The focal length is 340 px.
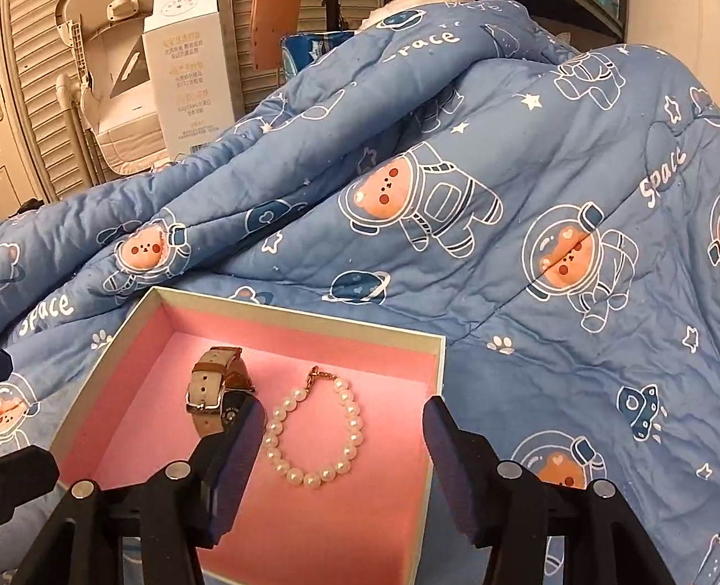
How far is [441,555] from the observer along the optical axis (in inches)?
5.49

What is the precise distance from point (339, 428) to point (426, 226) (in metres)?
0.147

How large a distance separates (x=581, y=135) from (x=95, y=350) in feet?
1.319

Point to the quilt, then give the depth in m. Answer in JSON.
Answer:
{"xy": [509, 203], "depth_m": 0.220}

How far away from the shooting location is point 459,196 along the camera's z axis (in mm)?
219

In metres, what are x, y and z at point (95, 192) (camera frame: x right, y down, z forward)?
(-0.246, -0.100, 0.244)

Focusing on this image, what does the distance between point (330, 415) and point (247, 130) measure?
28.4 centimetres

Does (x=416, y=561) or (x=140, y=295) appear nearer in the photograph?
(x=416, y=561)

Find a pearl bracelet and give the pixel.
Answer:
(313,438)

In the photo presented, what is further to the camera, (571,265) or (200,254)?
(200,254)

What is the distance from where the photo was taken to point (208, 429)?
0.152 meters

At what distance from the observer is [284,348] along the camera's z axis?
0.228 metres

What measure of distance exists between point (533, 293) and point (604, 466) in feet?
0.458

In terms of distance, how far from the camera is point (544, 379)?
220mm

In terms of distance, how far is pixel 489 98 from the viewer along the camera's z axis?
0.249 meters

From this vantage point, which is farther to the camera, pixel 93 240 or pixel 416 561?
pixel 93 240

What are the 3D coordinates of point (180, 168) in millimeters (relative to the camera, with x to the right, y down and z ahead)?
(-164, -118, 274)

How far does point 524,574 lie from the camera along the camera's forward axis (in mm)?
41

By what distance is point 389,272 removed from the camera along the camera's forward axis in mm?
268
